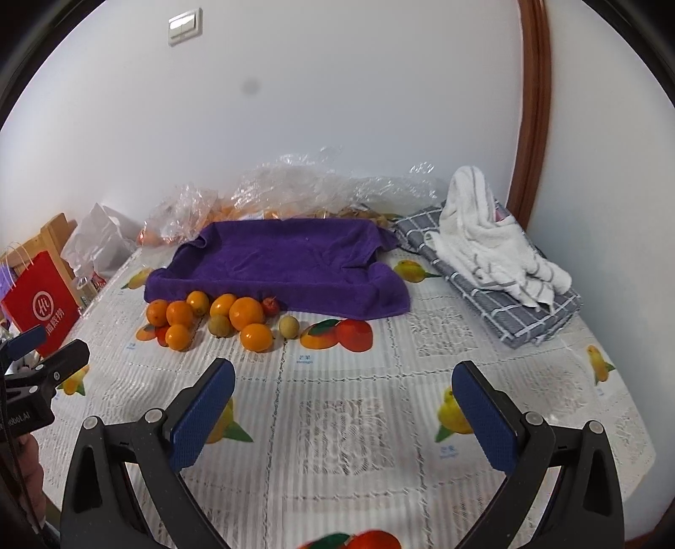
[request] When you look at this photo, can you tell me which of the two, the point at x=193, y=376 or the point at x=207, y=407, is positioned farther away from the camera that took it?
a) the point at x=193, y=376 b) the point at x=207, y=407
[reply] a
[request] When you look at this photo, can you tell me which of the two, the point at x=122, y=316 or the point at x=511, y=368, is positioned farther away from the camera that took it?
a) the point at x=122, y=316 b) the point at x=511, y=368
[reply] a
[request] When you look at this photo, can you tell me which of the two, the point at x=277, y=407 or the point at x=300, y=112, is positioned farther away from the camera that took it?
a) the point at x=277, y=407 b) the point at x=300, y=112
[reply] b
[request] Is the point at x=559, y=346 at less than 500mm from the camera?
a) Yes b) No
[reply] a
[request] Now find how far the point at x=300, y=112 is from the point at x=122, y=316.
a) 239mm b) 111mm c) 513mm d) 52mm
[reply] c
